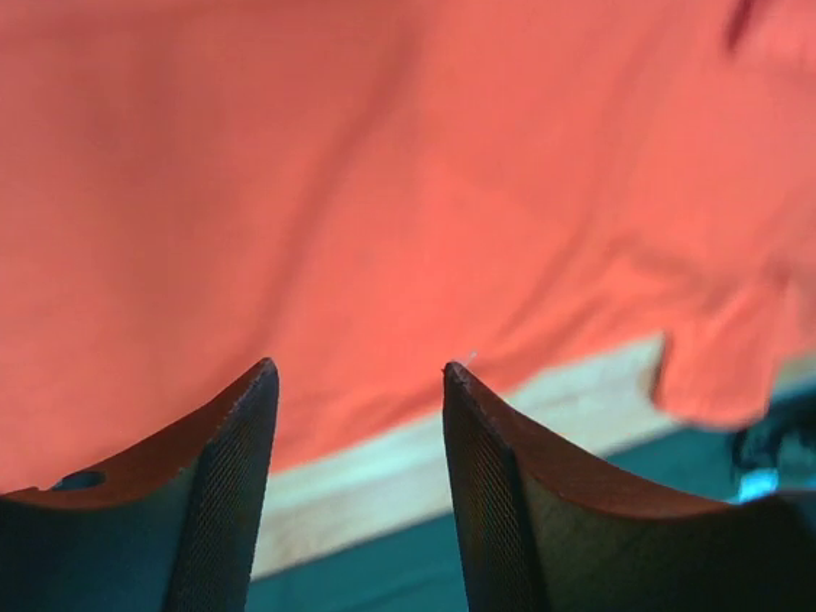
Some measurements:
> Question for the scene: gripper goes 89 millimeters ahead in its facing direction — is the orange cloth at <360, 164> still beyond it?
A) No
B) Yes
B)
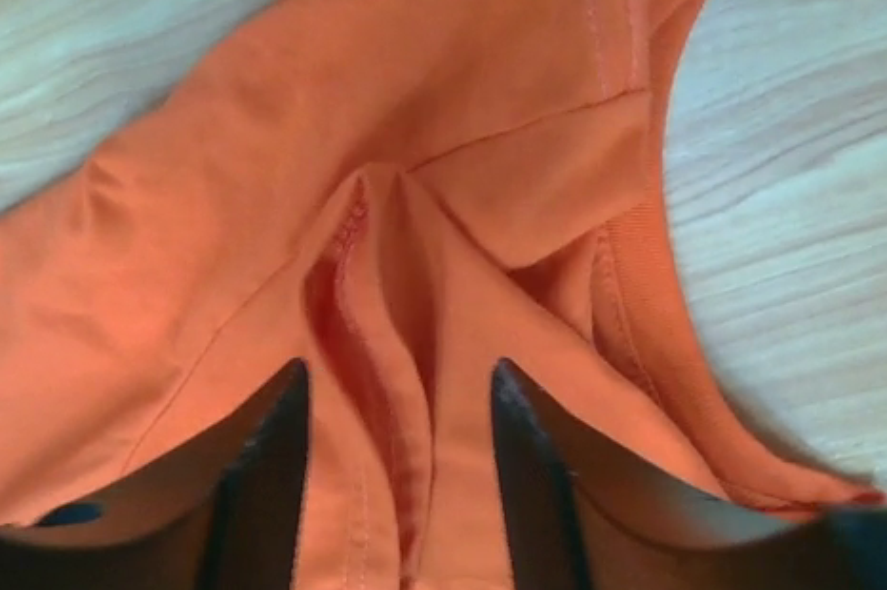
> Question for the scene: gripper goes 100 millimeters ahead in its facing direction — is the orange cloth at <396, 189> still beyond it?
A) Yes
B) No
B)
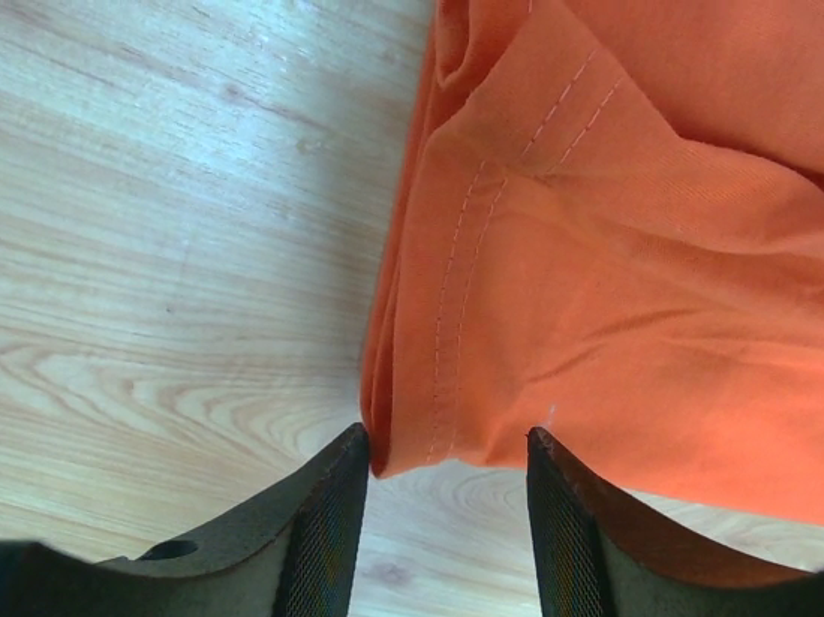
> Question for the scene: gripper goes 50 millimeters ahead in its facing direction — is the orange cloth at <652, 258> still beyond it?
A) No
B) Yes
A)
